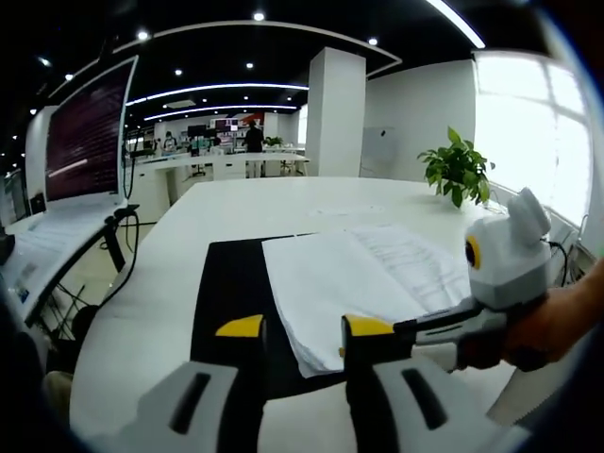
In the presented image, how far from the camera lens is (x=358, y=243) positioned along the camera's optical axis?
1.282 ft

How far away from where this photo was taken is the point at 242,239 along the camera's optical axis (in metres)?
0.408

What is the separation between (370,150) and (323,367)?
379.6cm

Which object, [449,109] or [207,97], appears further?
[207,97]

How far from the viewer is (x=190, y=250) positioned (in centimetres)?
35.4

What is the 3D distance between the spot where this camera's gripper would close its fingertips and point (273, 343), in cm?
10.9

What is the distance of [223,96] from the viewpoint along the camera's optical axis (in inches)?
196.59

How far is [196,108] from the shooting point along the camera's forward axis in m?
4.854

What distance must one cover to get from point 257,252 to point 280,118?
268.30 inches

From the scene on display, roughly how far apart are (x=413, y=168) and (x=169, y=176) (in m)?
3.763

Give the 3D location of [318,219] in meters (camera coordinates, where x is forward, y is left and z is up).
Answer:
(0.528, -0.038, 0.018)

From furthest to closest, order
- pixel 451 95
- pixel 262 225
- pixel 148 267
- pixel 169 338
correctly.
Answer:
pixel 451 95
pixel 262 225
pixel 148 267
pixel 169 338

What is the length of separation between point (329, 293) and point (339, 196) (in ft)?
1.786

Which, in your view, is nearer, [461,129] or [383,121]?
[461,129]

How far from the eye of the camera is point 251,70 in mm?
3445

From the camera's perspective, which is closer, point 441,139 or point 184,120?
point 441,139

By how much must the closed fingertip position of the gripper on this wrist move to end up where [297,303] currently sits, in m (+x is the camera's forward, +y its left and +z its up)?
(0.134, 0.012, -0.044)

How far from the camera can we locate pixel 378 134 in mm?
3107

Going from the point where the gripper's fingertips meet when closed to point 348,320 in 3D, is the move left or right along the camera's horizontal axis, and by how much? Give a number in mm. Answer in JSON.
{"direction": "right", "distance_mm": 21}

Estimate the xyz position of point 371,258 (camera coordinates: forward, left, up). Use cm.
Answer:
(34.4, -12.2, -5.8)

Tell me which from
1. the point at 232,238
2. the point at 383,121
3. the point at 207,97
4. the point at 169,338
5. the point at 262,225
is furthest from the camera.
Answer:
the point at 207,97

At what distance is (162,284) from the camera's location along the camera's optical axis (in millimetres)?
252

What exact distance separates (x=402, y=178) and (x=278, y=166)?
307.7 centimetres

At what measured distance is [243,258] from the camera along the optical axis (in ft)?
1.130

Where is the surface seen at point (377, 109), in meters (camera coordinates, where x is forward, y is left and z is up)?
(3.230, -1.429, 2.279)

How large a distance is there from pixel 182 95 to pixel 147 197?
14.558 feet

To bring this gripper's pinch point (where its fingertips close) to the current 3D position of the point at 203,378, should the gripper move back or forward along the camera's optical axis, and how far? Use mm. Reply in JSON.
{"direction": "back", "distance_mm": 69}
